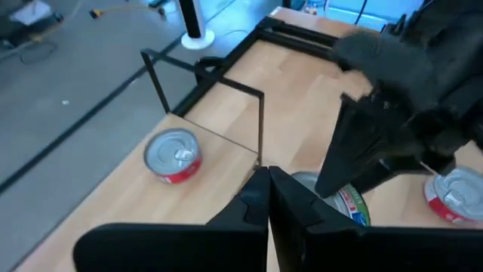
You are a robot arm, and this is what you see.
- object width the red-sided can located at <173, 159>: 8 cm
- front-most of the silver-lidded can located at <346, 201>, the red-sided can located at <173, 159>: the silver-lidded can
